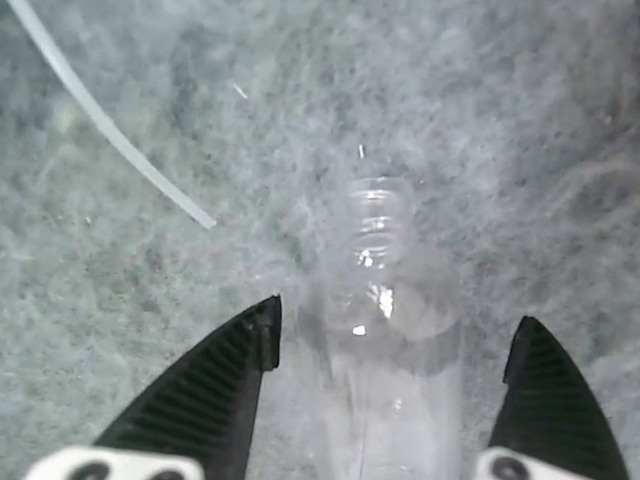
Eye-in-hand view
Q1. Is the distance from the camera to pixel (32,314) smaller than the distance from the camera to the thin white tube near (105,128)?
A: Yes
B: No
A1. B

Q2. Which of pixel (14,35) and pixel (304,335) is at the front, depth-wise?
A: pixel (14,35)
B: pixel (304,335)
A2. A

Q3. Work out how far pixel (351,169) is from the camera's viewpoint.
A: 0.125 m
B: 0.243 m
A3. A

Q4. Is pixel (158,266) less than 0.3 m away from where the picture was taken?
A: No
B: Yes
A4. B

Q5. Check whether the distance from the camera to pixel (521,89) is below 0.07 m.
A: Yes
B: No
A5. B

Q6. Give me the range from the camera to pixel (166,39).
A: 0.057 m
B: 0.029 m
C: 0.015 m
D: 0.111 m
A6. D

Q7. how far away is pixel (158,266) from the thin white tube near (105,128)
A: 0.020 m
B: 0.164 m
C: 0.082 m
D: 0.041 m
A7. D

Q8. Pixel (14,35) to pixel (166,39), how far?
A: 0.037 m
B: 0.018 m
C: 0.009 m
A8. A

